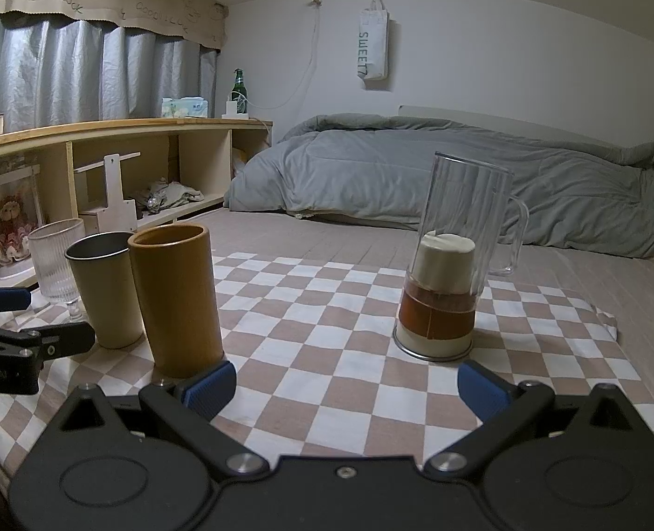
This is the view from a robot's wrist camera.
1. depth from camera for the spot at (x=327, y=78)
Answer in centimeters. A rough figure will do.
That's 135 centimeters.
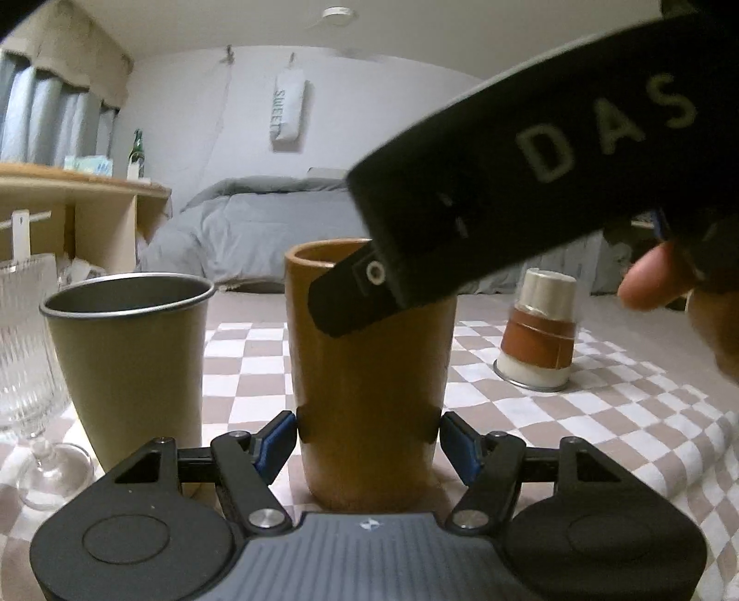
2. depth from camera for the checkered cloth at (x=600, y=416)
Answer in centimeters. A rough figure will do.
That's 25 centimeters.
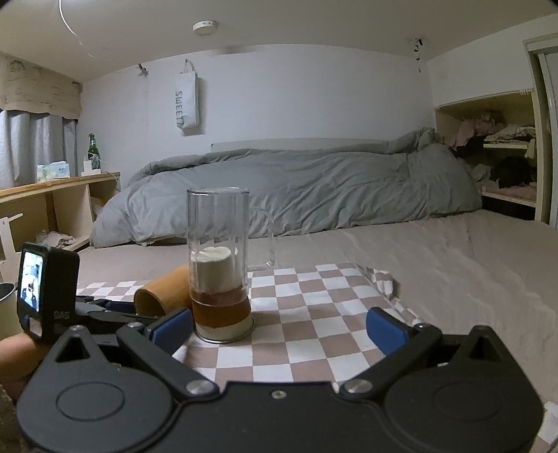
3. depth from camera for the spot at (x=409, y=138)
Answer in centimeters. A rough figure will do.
That's 142 centimeters.
